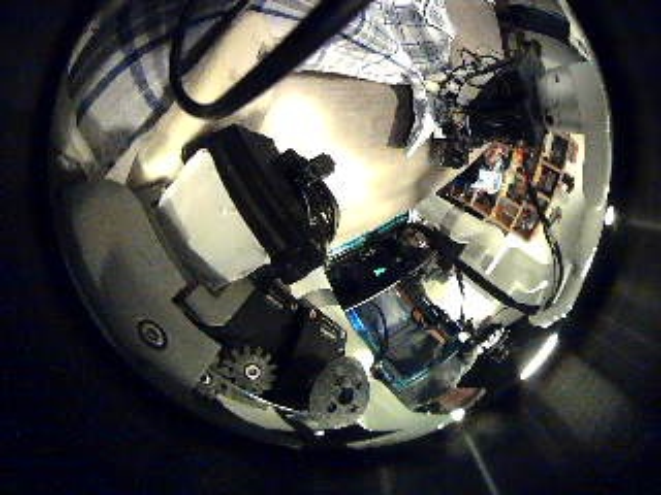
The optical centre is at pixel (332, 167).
**I want to know how far pixel (428, 126) is from the camera. Measure in meters. Format: JSON**
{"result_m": 0.252}

**Estimate the distance from the camera to pixel (331, 295). Measure in meters. Format: JSON**
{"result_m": 0.280}

**Measure the straight-line distance from pixel (428, 126) to pixel (403, 58). Measure in meters. Format: JSON**
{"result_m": 0.129}

**How far is pixel (445, 223) from where the picture was taken, in meters? Format: JSON**
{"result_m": 0.391}

**how far away is pixel (403, 58) from the camera in this shot
Measure in meters. Format: JSON**
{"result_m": 0.184}

**which is deeper pixel (379, 137) or pixel (275, 100)
Format: JSON**
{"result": "pixel (379, 137)"}

